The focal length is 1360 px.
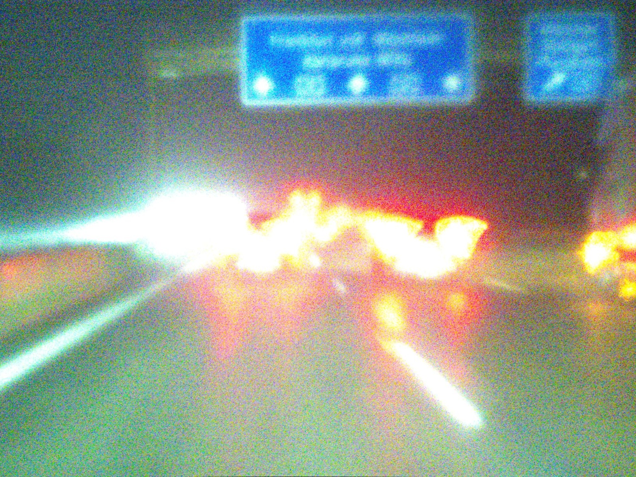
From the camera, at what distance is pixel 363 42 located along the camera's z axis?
53.8m

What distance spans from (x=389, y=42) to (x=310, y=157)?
18.0 feet

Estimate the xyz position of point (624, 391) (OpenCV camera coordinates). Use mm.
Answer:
(2711, 1343, 12113)

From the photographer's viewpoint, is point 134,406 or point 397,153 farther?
point 397,153

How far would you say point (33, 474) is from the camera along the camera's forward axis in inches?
315

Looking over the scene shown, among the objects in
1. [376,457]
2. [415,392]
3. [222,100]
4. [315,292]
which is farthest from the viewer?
[222,100]

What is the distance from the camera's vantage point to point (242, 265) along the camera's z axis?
2968cm

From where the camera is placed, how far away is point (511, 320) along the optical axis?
5480 cm

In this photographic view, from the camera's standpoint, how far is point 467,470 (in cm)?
830

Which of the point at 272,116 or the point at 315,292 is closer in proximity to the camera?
the point at 315,292

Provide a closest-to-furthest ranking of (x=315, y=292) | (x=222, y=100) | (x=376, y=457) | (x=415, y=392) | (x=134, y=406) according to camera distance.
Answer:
(x=376, y=457) < (x=134, y=406) < (x=415, y=392) < (x=315, y=292) < (x=222, y=100)

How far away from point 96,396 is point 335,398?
198cm

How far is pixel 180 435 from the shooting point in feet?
30.7

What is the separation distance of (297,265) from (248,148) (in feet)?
80.9

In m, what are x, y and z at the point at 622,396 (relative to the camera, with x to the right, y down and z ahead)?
(2.61, 1.34, 11.73)

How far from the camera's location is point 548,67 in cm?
5402

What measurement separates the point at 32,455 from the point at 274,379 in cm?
410

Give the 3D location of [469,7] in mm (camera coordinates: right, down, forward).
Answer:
(5974, -9066, 53858)

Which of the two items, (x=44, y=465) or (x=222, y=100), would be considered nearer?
(x=44, y=465)

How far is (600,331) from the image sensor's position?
178 ft

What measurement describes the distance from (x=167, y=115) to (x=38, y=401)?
43598 mm

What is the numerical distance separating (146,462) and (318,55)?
46.2 meters

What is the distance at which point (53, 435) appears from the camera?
9.46 meters
